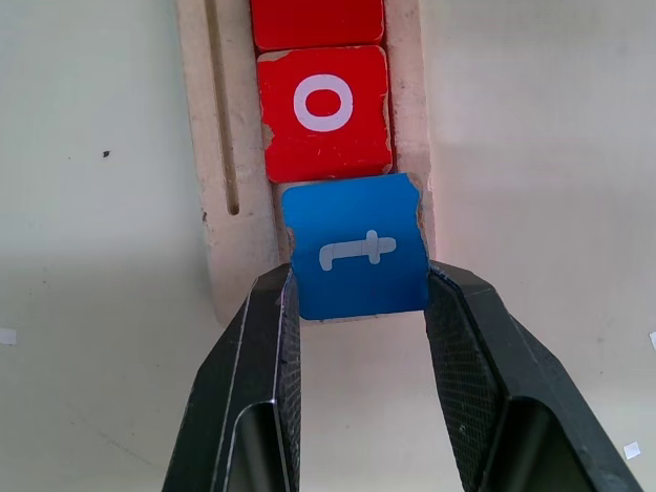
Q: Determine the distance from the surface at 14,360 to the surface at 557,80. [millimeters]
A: roughly 166 mm
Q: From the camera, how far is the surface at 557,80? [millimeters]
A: roughly 108 mm
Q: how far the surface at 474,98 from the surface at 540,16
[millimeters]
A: roughly 27 mm
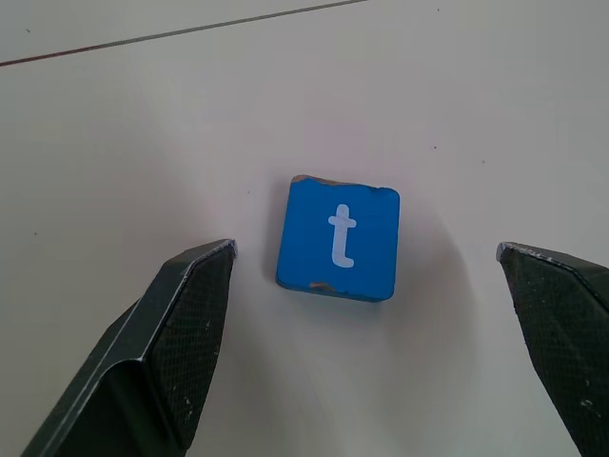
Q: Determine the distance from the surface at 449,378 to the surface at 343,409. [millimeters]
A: roughly 31 mm
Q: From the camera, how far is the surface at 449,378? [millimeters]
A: roughly 102 mm
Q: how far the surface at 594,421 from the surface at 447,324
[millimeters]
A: roughly 43 mm
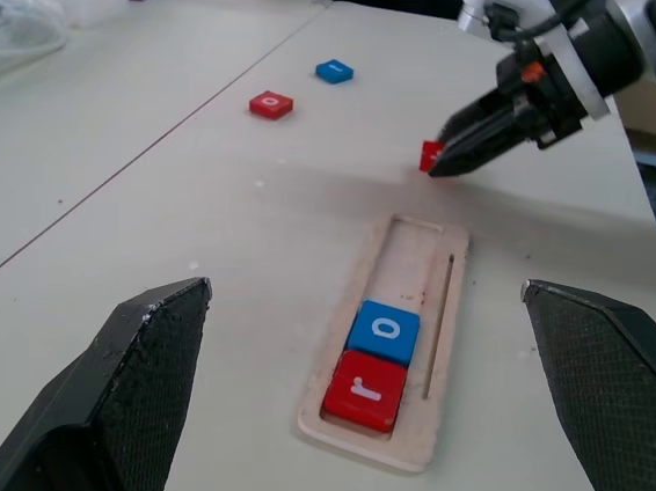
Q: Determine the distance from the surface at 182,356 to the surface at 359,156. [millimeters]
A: roughly 284 mm
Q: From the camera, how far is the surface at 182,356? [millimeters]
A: roughly 84 mm
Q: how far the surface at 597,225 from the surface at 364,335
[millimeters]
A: roughly 203 mm
